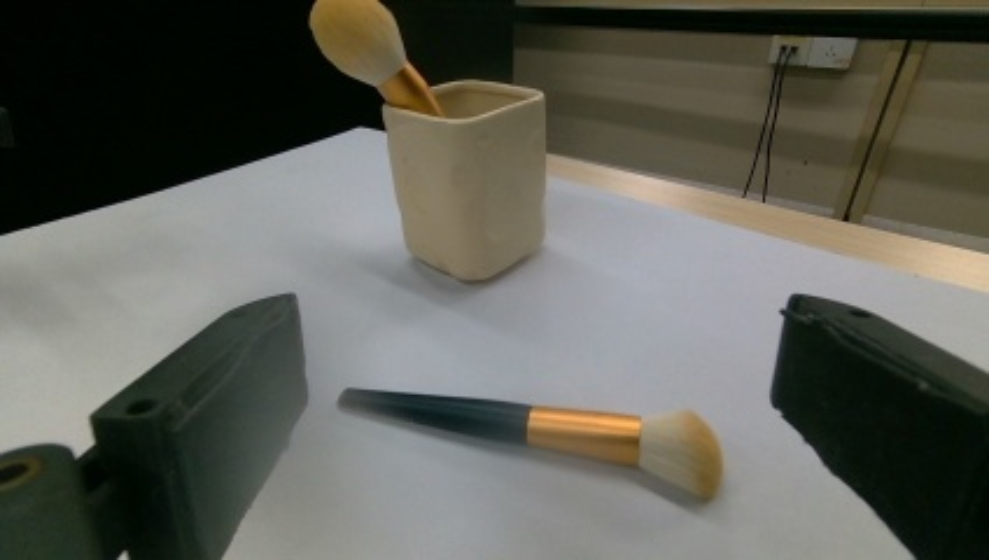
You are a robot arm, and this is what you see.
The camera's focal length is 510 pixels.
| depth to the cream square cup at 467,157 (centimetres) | 27.9 |
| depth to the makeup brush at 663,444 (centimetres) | 19.5 |
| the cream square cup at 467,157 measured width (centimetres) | 9.7 |
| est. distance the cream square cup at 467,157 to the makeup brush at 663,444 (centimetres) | 17.5 |
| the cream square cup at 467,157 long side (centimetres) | 13.6 |
